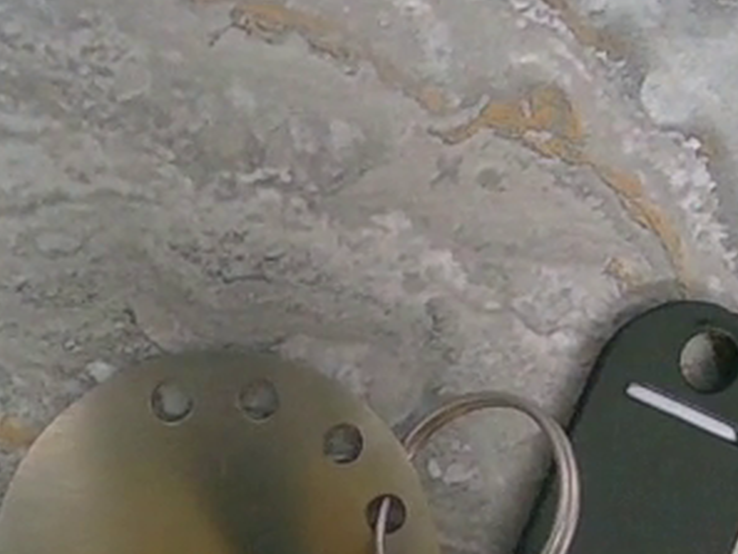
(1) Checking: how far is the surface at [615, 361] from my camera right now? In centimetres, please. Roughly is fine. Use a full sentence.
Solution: The camera sees the surface at [615, 361] at a depth of 10 centimetres.
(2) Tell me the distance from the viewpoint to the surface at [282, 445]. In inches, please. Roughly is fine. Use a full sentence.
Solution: The surface at [282, 445] sits 4 inches from the camera.
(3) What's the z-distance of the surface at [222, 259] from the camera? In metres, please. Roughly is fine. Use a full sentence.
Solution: The surface at [222, 259] appears at a camera distance of 0.10 metres.
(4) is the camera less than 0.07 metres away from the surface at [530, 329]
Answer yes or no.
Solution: no
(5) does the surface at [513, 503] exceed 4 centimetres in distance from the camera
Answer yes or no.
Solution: yes
